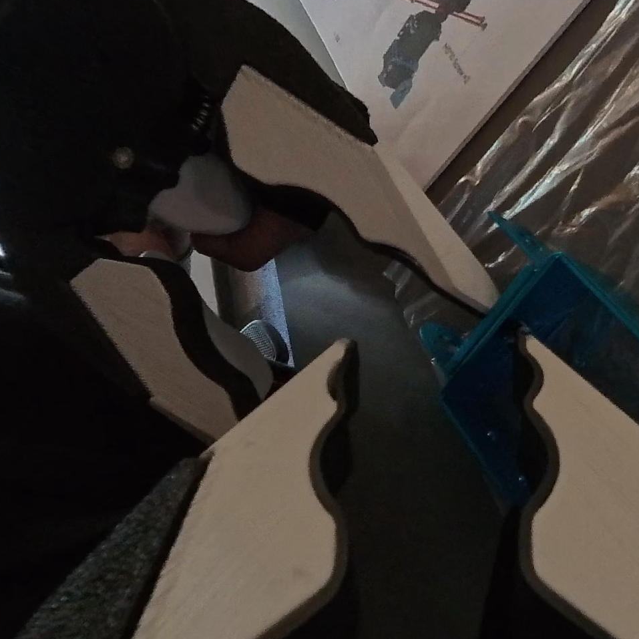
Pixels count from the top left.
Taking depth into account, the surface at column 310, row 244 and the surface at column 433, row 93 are 89 millimetres apart.
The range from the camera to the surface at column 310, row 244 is 272 millimetres.
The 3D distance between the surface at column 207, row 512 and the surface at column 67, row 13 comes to 144 millimetres.
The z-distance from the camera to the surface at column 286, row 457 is 93 millimetres.
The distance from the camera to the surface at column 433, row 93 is 217 millimetres.
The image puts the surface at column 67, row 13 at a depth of 171 millimetres.
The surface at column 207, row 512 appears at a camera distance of 84 millimetres.
